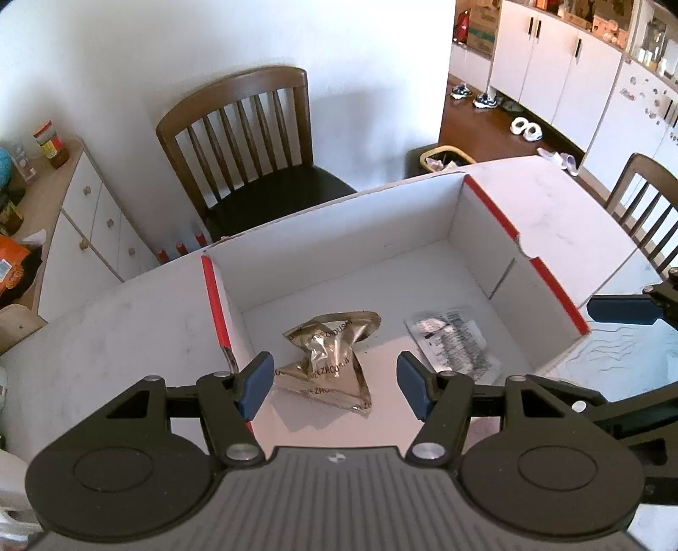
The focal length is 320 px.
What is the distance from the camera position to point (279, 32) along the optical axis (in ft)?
2.25

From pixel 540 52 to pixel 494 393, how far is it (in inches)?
96.78

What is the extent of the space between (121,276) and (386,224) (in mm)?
769

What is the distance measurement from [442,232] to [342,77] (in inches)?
31.67

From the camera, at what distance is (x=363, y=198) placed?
284 mm

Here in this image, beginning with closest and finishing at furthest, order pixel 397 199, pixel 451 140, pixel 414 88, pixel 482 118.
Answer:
pixel 397 199 < pixel 414 88 < pixel 451 140 < pixel 482 118

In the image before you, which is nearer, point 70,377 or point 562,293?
point 562,293

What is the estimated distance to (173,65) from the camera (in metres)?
0.63

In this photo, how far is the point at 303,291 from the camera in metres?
0.36

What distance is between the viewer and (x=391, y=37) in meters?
0.81

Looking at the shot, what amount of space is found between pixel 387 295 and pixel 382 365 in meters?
0.08

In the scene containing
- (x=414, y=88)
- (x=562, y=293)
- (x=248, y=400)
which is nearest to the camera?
(x=248, y=400)

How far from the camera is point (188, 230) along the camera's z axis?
1.10 m

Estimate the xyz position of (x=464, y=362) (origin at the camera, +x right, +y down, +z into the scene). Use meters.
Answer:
(0.126, 0.079, 0.288)

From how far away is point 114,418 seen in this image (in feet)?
0.22

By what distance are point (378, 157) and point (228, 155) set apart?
631 millimetres

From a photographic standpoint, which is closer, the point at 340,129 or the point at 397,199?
the point at 397,199

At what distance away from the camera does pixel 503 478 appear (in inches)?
1.81

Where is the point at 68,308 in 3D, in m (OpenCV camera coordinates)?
(-0.506, 0.049, 0.439)

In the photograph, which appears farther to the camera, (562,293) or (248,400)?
(562,293)

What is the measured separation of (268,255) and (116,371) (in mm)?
248

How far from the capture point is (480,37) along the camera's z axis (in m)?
1.77

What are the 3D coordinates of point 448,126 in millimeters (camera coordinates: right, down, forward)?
(804, -1116, 1964)
